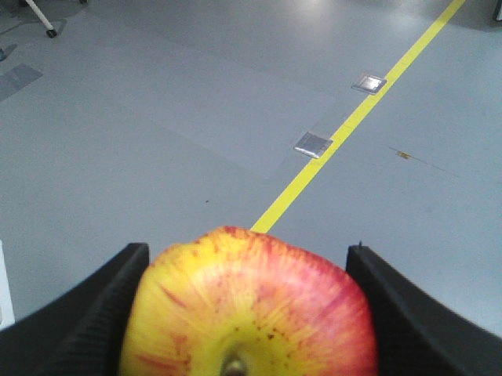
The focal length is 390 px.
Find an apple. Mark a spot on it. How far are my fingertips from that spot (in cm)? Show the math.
Where the fingertips would meet: pixel (251, 271), depth ≈ 12.0 cm
Apple: pixel (238, 301), depth ≈ 9.3 cm
Ahead = object depth − fingertip depth = 9.3 − 12.0 = -2.7 cm
Right of the fingertips ≈ -0.3 cm
Down from the fingertips ≈ 0.0 cm
Distance = √(ahead² + right² + down²) = √((-2.7)² + (-0.3)² + 0.0²) = 2.7 cm
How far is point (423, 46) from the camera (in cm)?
187.0
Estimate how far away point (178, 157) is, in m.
1.609
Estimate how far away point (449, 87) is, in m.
1.651
